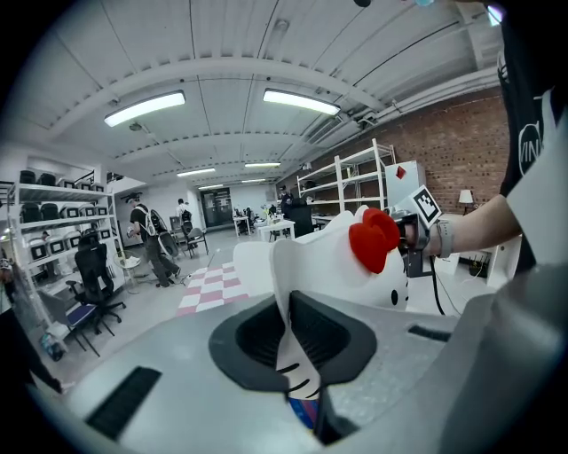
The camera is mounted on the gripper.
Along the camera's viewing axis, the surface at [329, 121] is 225.7 centimeters out.
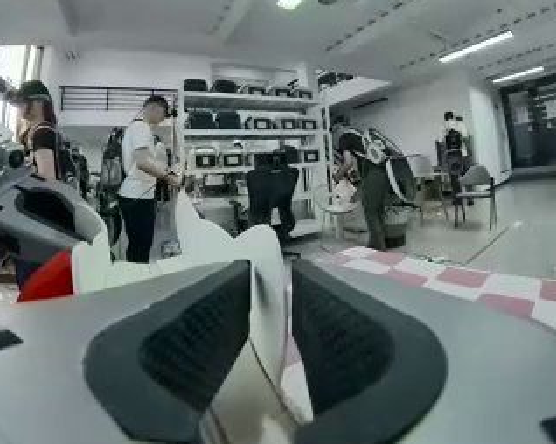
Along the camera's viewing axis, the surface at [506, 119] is 466.5 centimeters out.
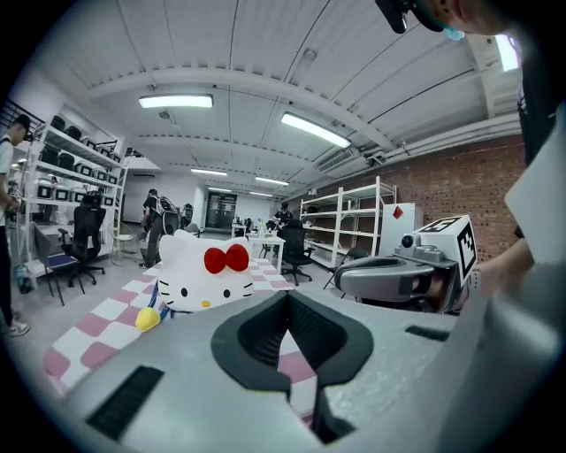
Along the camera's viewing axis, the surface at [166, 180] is 432.3 centimeters out.
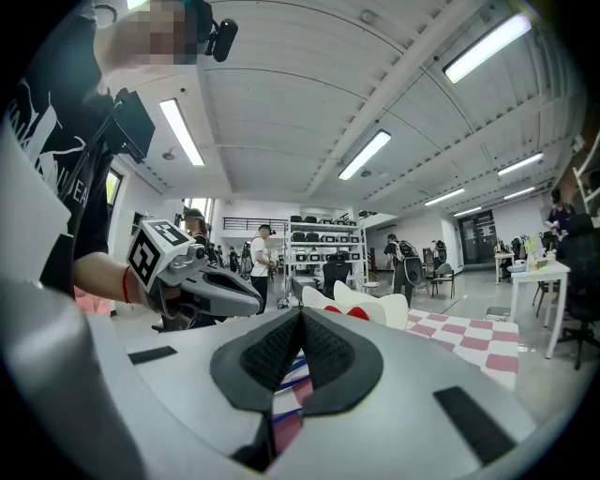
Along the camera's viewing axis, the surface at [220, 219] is 481.5 centimeters out.
